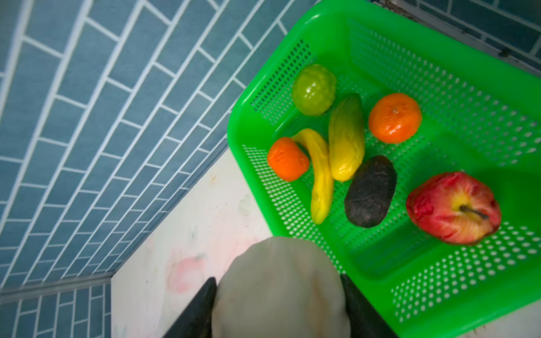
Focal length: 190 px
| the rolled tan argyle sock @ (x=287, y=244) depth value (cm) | can't see any rolled tan argyle sock |
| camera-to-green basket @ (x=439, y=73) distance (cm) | 20 |
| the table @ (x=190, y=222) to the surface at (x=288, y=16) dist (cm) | 50 |
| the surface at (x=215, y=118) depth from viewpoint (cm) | 44 |
